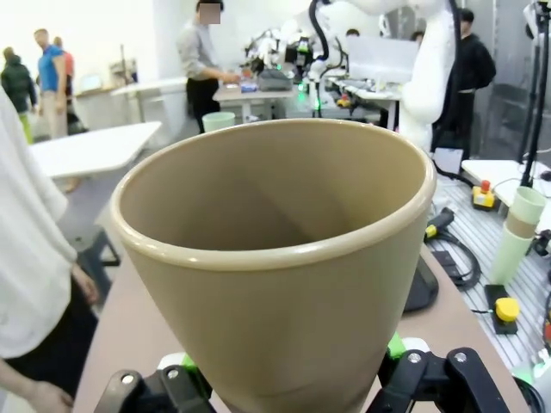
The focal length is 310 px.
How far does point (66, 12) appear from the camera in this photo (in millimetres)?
3133

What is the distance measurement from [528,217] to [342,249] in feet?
2.362

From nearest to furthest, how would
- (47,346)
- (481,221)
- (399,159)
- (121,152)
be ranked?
(399,159)
(47,346)
(481,221)
(121,152)

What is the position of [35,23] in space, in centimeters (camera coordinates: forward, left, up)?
(302.6, 358.7, 281.8)

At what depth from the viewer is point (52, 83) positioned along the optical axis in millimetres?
2328

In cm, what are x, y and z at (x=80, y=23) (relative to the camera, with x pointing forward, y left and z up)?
(330.1, 281.5, 271.9)

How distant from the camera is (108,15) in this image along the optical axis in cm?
335.2

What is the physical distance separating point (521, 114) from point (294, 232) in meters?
4.125

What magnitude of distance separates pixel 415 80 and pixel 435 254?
0.481 m

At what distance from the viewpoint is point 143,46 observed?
126.46 inches

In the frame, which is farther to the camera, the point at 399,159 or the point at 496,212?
the point at 496,212

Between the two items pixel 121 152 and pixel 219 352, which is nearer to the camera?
pixel 219 352

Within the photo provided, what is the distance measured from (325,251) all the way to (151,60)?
13.260 feet

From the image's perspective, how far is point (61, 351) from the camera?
49.7 centimetres

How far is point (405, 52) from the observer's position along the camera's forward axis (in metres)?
1.984

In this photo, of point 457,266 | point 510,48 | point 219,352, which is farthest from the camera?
point 510,48

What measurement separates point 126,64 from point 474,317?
13.668ft

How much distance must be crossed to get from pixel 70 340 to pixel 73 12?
15.773ft

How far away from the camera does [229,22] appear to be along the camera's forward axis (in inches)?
164.91

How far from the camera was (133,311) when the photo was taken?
448 mm

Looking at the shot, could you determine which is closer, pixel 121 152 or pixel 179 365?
pixel 179 365

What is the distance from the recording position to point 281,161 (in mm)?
119

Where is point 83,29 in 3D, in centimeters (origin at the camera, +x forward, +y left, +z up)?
(336.6, 278.1, 263.6)
